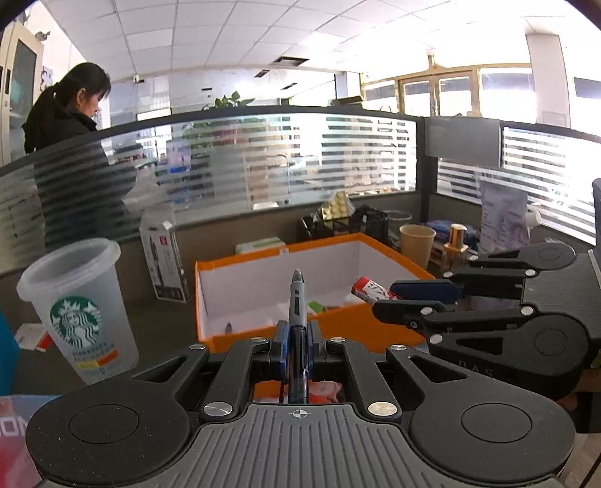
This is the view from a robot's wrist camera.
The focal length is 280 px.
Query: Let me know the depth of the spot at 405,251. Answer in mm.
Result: Approximately 539 millimetres.
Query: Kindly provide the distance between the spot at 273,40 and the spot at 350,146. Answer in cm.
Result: They're about 377.2 centimetres apart.
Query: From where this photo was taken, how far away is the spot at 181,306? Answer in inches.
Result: Somewhere near 19.1 inches.
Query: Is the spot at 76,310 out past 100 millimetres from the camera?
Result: Yes
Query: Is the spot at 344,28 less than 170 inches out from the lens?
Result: Yes
